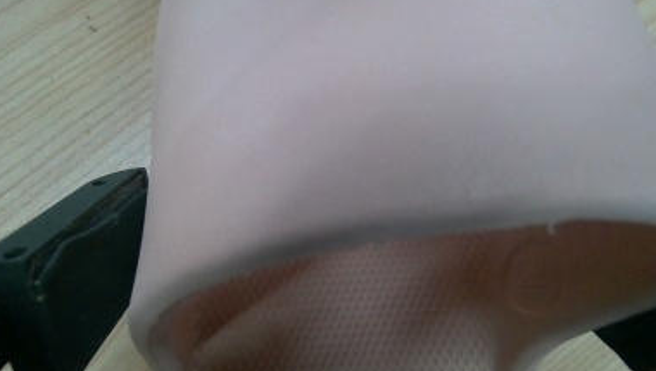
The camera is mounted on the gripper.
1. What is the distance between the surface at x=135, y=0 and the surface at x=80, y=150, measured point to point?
Roughly 0.051 m.
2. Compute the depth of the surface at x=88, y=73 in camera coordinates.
Roughly 0.113 m.
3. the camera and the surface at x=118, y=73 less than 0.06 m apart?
No.
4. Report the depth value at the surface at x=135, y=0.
Roughly 0.117 m.
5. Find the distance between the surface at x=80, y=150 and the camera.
Roughly 0.111 m.
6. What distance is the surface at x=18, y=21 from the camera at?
Roughly 0.112 m.
